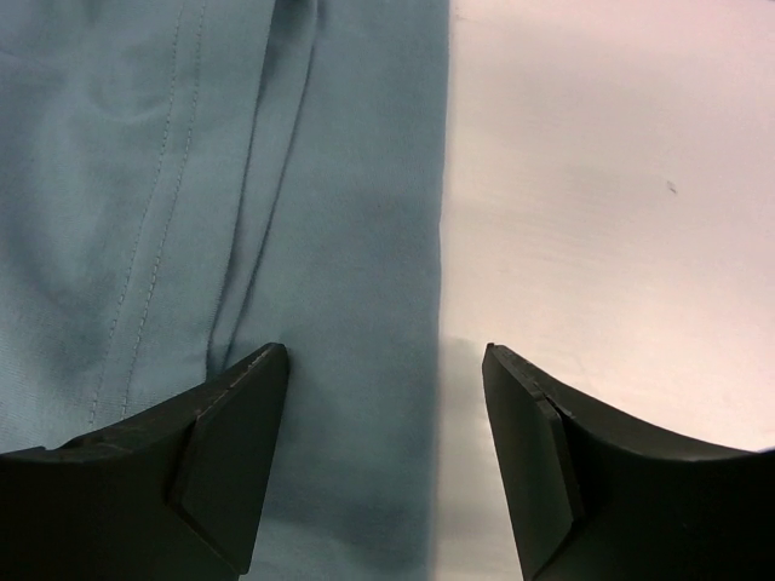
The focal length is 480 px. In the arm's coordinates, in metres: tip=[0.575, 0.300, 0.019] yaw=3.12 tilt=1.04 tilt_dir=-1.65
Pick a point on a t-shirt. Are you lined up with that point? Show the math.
T-shirt: pixel (242, 182)
Spot straight below the gripper: (382, 355)
Gap right in the image ~ -0.046 m
Gap up in the image ~ 0.056 m
Image right, in the arm's axes = (cos(yaw), sin(yaw)) = (cos(3.12), sin(3.12)) = (-1.000, 0.022)
Image up, in the arm's axes = (-sin(yaw), cos(yaw)) = (-0.022, -1.000)
Move = gap right * image right + gap up * image up = -0.046 * (-1.000, 0.022) + 0.056 * (-0.022, -1.000) = (0.045, -0.057) m
New position = tip + move = (0.575, 0.300) + (0.045, -0.057) = (0.620, 0.243) m
Distance to move = sqrt(0.045**2 + (-0.057)**2) = 0.073 m
Lined up (within 0.02 m)? 0.073 >= 0.02, so no
